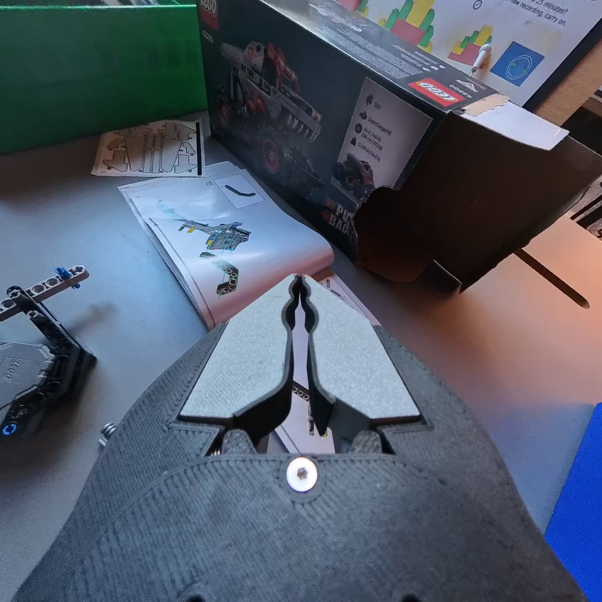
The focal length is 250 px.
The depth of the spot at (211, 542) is 41 mm.
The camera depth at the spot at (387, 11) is 267 mm.
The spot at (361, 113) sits 179 mm from the camera.
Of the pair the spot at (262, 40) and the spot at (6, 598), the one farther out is the spot at (262, 40).
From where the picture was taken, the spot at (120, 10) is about 225 mm away.
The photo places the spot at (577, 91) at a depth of 214 mm.
